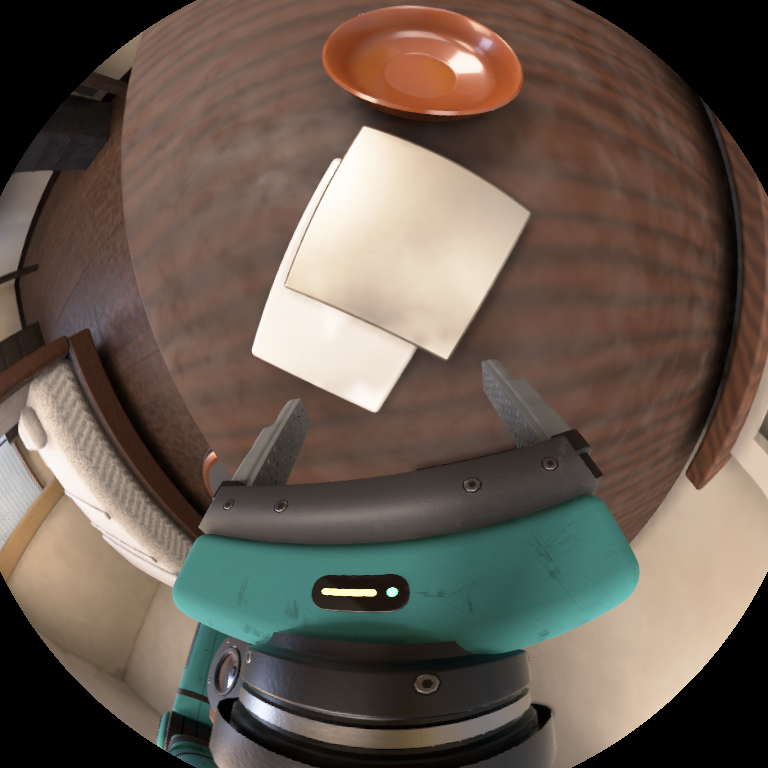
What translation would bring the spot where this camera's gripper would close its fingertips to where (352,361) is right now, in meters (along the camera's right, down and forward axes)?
(-0.024, -0.020, 0.009)

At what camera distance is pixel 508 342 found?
6.31 inches

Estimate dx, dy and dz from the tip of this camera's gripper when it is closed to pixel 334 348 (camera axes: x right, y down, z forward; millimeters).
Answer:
(-35, -28, 5)

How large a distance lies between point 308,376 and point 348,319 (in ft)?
0.16

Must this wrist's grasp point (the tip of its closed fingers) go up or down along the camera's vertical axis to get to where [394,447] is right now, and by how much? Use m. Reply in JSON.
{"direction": "down", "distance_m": 0.045}

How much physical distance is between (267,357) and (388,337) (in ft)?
0.27

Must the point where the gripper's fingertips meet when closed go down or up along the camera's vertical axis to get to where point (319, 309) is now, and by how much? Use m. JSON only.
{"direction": "up", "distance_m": 0.051}

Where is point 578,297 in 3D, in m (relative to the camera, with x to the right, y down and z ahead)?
(0.140, -0.062, 0.141)

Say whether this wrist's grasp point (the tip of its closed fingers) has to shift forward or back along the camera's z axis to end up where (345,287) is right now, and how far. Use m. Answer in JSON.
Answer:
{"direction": "back", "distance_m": 0.018}

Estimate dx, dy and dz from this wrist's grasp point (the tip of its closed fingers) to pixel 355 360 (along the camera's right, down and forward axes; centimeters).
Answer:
(-2.2, -2.1, 0.8)

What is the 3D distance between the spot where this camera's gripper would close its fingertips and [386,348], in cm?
2.8

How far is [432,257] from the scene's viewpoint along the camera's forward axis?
12.6cm

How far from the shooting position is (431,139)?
10.2cm

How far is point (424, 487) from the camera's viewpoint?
0.191 feet

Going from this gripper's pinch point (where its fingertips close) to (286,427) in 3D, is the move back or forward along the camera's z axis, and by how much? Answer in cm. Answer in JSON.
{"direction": "back", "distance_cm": 2.3}

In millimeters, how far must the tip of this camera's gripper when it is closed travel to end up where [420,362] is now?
33

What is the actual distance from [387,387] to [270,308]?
0.300 feet

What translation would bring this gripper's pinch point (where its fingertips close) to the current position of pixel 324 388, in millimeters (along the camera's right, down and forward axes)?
(-45, -3, 19)

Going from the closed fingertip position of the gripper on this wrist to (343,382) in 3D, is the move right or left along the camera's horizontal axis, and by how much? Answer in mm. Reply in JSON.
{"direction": "left", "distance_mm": 31}

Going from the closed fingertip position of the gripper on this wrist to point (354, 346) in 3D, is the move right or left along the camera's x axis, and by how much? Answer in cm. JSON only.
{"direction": "left", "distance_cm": 2.2}
